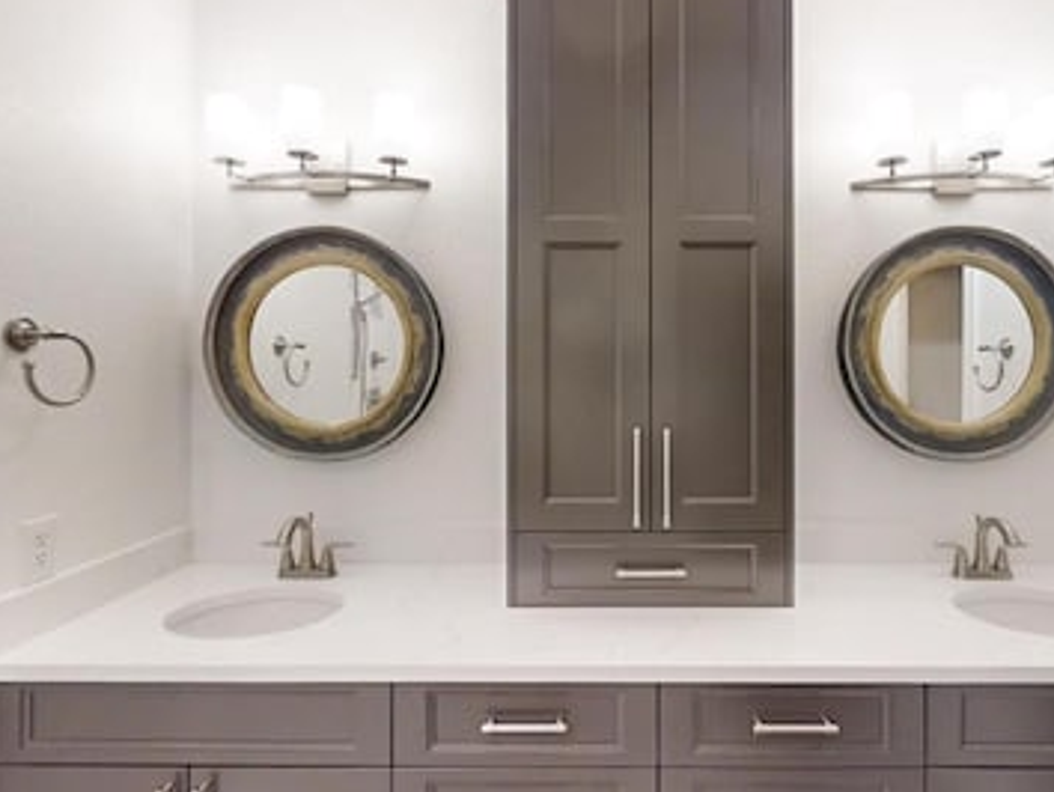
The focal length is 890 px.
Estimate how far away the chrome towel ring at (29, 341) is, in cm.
167.0
